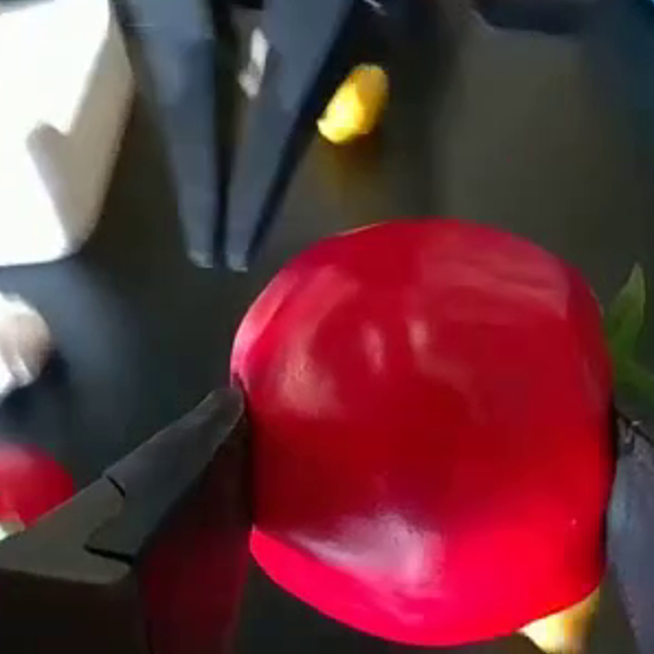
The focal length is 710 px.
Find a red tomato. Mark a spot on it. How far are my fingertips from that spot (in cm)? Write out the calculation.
Where the fingertips would meet: at (423, 424), depth ≈ 11.0 cm
Red tomato: at (424, 371), depth ≈ 9.3 cm
Forward = object depth - fingertip depth = 9.3 - 11.0 = -1.7 cm
Right of the fingertips ≈ -0.1 cm
Down from the fingertips ≈ -1.0 cm
Straight-line distance = √(forward² + right² + down²) = √((-1.7)² + (-0.1)² + (-1.0)²) = 2.0 cm
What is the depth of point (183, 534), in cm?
7.1
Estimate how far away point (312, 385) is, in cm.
9.6
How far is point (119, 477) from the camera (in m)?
0.074
